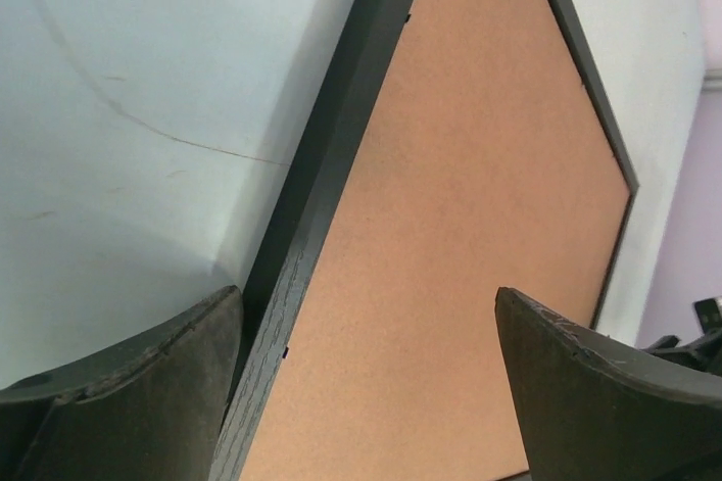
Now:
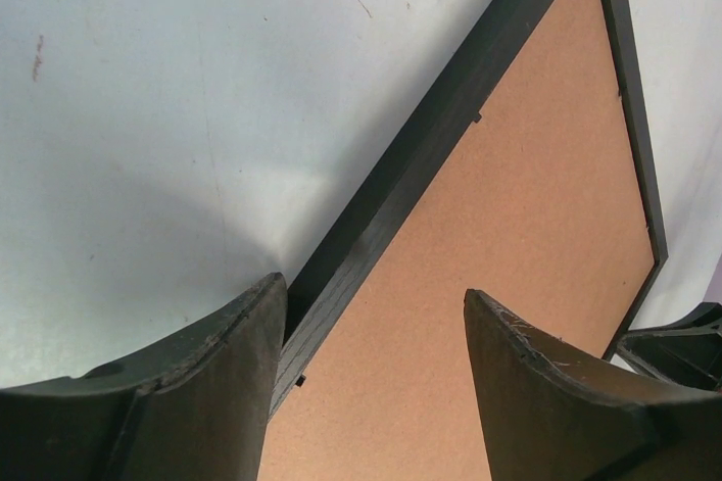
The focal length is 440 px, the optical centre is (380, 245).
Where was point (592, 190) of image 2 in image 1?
[582, 136]
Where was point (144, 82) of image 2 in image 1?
out of view
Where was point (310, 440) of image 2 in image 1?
[416, 242]
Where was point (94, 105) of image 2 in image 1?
out of view
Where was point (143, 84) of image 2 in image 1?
out of view
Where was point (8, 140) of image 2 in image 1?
out of view
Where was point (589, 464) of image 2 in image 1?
on the gripper
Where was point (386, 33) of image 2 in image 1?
out of view
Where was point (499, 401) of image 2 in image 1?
on the gripper
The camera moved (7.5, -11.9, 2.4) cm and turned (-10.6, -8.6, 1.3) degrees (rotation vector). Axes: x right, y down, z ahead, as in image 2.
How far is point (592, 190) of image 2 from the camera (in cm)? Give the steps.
Match in image 1: (582, 136)
Lens distortion: small
With the camera's turn undone = (582, 136) rotated by (10.6, 8.6, -1.3) degrees = (683, 23)
Disparity in y = 23 - 190 = -167 px
Pixels from centre = 23 - 245 = -222 px
Depth = (focal length × move down - pixels from centre × move ahead) / disparity = (440 × (-11.9) - (-222) × 2.4) / (-167) = (-5236 - (-532.8)) / (-167) = -4703.2 / (-167) = 28.2 cm
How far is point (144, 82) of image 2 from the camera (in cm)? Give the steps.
Match in image 1: out of view, so can't triangulate
Depth by eye ≈ 10.8 cm
